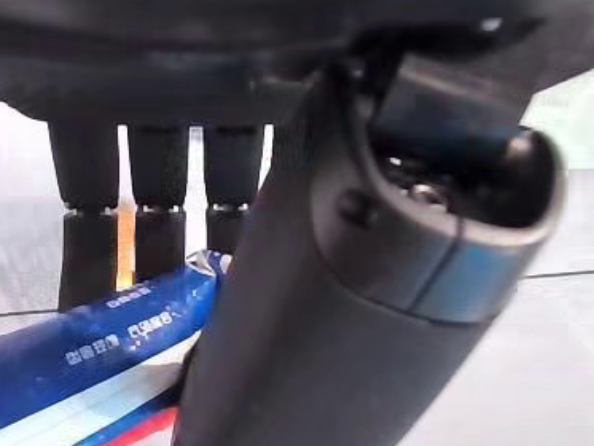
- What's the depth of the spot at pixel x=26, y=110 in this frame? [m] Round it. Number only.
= 0.08
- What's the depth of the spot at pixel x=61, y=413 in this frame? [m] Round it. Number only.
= 0.08
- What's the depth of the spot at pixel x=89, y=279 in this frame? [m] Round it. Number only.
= 0.12
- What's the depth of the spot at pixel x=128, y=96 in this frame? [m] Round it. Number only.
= 0.06
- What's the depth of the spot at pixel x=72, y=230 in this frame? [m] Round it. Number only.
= 0.13
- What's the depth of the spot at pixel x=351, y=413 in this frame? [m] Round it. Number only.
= 0.06
